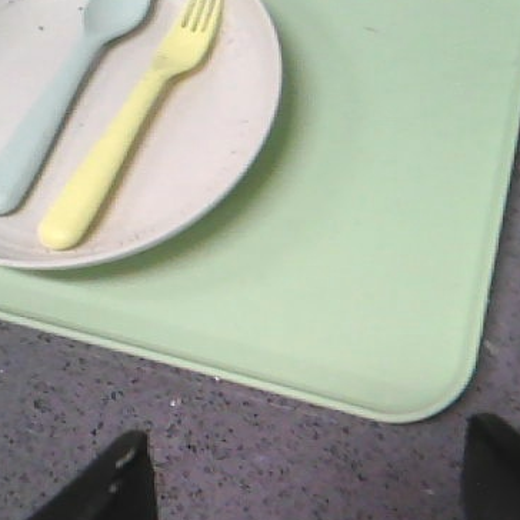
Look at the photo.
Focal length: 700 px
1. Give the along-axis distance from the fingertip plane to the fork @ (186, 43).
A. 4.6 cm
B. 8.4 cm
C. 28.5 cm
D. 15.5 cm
C.
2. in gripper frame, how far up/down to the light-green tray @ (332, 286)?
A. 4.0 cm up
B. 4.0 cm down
B.
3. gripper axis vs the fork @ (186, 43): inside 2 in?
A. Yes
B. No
B.
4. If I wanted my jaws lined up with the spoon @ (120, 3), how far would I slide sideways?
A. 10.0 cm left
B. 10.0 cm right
A.
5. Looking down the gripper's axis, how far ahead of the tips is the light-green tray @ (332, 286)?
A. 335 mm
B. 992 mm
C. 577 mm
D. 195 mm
D.
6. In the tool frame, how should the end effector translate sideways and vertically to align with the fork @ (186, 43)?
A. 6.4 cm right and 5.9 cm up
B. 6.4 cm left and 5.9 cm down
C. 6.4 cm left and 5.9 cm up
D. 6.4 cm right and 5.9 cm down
C.
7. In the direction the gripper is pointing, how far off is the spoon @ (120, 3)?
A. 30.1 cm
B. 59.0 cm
A.
